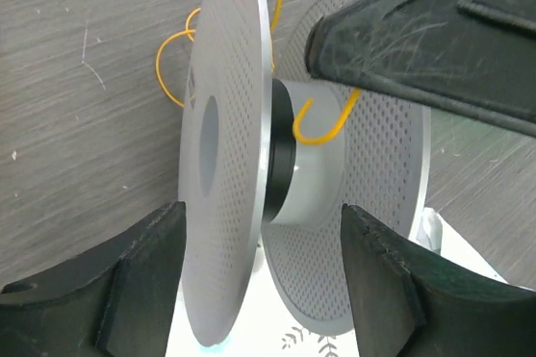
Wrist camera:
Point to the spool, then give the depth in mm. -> (232, 75), 165 millimeters
